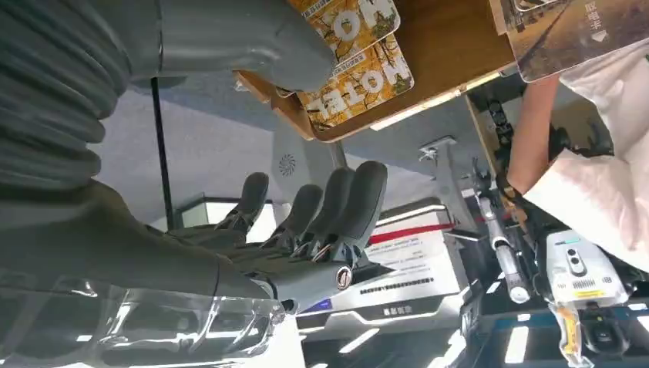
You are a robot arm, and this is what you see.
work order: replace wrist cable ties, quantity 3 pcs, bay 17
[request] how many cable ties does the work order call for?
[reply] 3 pcs
[request] From the camera's point of view, how much farther is the surface at (x=411, y=292) than the surface at (x=531, y=15)?
[reply] 592.7 cm
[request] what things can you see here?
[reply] dark robot hand, yellow printed cards or packs, brown tray, person's arm, white box, ceiling lights
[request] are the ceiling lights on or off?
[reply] on
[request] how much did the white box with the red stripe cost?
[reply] can't tell what it cost from the photo.
